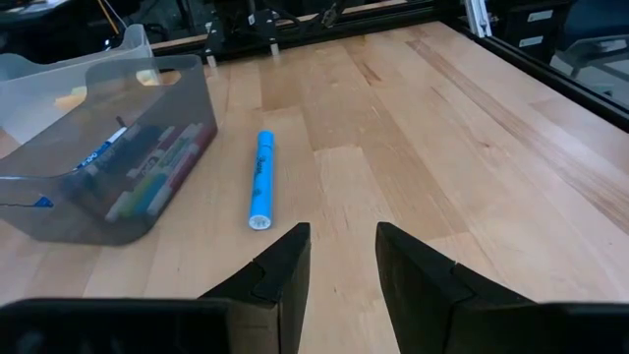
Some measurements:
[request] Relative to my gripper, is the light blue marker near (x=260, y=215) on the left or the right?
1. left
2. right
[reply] 1. left
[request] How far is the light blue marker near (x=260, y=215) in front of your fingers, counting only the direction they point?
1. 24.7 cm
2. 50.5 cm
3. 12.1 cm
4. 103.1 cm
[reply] 3. 12.1 cm
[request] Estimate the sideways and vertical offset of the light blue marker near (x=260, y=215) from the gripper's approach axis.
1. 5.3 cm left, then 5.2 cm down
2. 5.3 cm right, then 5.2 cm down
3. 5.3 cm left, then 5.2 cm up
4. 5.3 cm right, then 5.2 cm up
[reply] 1. 5.3 cm left, then 5.2 cm down
